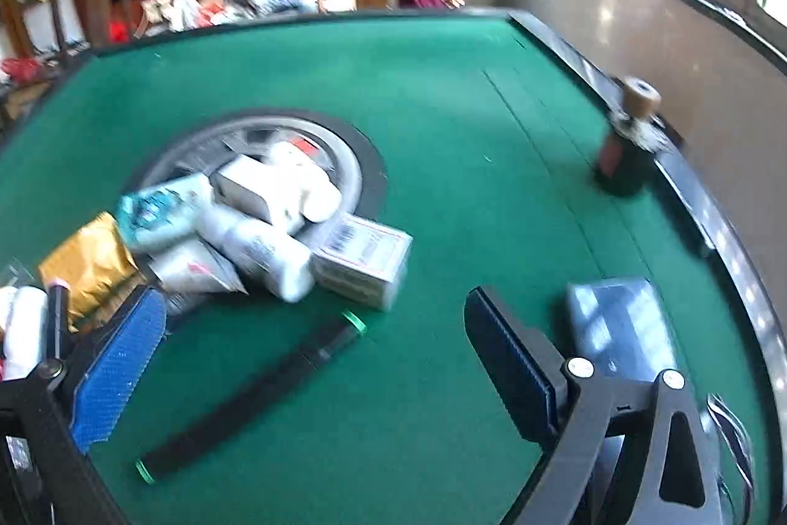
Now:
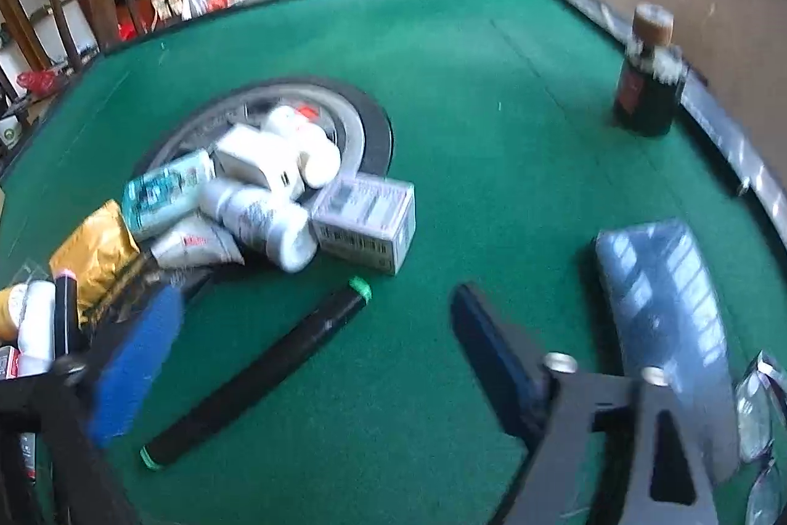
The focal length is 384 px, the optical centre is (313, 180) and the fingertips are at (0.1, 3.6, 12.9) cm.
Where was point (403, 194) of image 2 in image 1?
[399, 238]
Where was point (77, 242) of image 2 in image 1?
[71, 252]
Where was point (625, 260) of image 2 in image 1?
[593, 310]
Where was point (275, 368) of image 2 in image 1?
[270, 391]
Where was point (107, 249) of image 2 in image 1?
[103, 263]
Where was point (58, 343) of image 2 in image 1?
[49, 352]
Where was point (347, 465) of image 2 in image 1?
[340, 485]
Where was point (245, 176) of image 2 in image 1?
[248, 207]
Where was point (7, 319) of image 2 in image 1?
out of view
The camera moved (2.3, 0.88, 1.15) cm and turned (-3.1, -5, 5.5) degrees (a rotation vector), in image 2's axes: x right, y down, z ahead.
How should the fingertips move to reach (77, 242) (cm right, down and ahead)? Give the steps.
Match in image 1: (71, 252)
Lens distortion: significant, but it mostly cancels in the depth
With the camera's turn undone = (71, 252) rotated by (3.1, 5, -5.5) degrees = (124, 248)
Disparity in x = 124 - 77 = 47 px
Pixels from centre = 124 - 313 = -189 px
Depth = (focal length * move right - pixels from centre * move ahead) / disparity = (384 * 2.3 - (-189) * 1.15) / 47 = (883.2 - (-217.35)) / 47 = 1100.55 / 47 = 23.4 cm
Right of the camera ≈ -16.8 cm
Down from the camera ≈ 4.4 cm
From the fingertips = (right, down, depth) - fingertips = (-16.8, 4.4, 23.4) - (0.1, 3.6, 12.9) = (-16.9, 0.8, 10.5) cm
Would the fingertips close on that exact spot? no
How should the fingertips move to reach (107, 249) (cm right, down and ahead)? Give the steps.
Match in image 1: (103, 263)
Lens distortion: significant, but it mostly cancels in the depth
With the camera's turn undone = (103, 263) rotated by (3.1, 5, -5.5) degrees = (154, 256)
Disparity in x = 154 - 107 = 47 px
Pixels from centre = 154 - 313 = -159 px
Depth = (focal length * move right - pixels from centre * move ahead) / disparity = (384 * 2.3 - (-159) * 1.15) / 47 = (883.2 - (-182.85)) / 47 = 1066.05 / 47 = 22.7 cm
Right of the camera ≈ -13.7 cm
Down from the camera ≈ 4.6 cm
From the fingertips = (right, down, depth) - fingertips = (-13.7, 4.6, 22.7) - (0.1, 3.6, 12.9) = (-13.8, 1.0, 9.8) cm
Would the fingertips close on that exact spot? no
